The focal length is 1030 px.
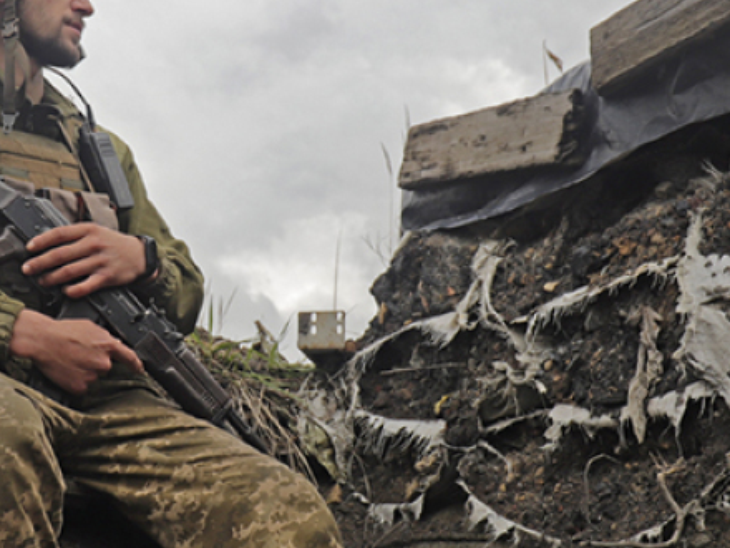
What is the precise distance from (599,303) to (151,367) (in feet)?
3.89

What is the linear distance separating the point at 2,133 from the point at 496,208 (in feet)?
4.71

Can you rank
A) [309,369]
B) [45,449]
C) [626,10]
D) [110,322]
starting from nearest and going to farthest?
[45,449] → [110,322] → [626,10] → [309,369]

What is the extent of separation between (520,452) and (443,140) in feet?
3.43

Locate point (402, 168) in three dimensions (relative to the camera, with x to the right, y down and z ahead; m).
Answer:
(0.11, -0.33, 3.39)

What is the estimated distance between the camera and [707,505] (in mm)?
2413

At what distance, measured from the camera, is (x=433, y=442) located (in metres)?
3.05

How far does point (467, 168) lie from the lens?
3214mm

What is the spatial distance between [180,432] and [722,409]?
1271 mm

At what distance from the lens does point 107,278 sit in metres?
2.40

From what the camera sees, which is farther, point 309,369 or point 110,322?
point 309,369

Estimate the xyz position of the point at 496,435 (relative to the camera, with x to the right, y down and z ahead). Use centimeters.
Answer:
(37, 46, 293)

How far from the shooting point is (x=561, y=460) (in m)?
2.75

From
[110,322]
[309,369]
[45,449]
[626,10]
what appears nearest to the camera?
[45,449]

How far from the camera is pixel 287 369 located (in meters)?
3.87

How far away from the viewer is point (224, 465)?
7.43ft

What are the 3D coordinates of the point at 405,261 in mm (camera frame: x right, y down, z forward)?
(125, -35, 3389)

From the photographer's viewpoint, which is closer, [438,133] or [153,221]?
[153,221]

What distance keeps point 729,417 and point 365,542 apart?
1140 mm

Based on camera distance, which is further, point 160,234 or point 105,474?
point 160,234

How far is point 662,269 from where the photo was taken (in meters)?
2.65

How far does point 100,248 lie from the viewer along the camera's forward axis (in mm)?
2406

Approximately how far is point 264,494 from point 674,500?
973 mm
